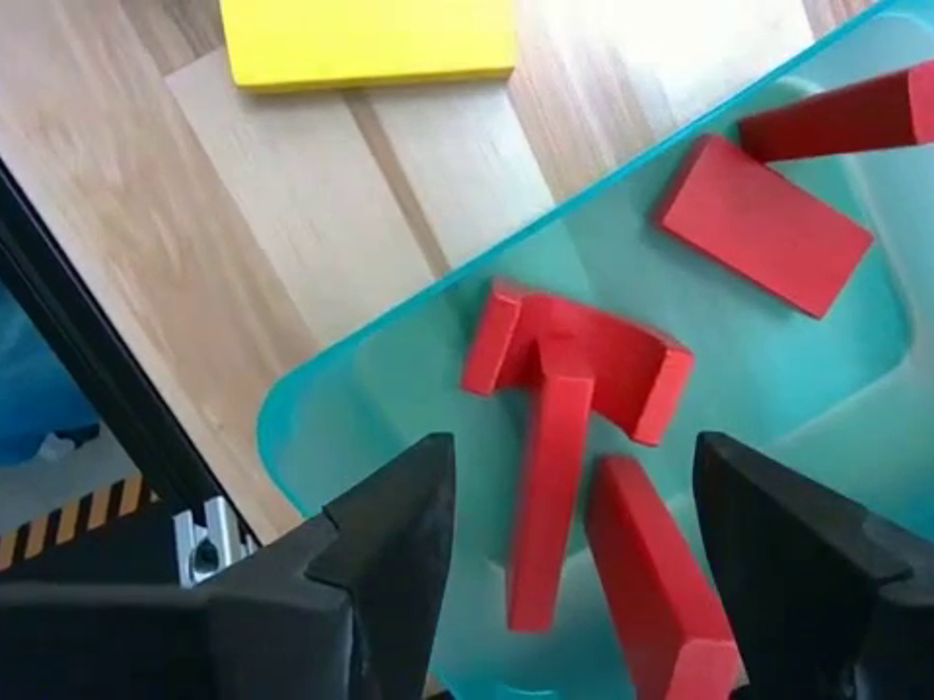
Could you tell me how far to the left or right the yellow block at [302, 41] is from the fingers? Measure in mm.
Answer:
Left 66 mm.
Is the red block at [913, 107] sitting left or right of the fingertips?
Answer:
Right.
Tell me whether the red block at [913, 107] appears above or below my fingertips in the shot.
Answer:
Above.
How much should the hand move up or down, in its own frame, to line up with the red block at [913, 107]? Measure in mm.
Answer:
Up 58 mm.
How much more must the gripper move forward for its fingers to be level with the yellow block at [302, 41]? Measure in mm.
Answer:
86 mm.
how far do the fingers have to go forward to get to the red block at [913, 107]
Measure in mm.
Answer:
32 mm.
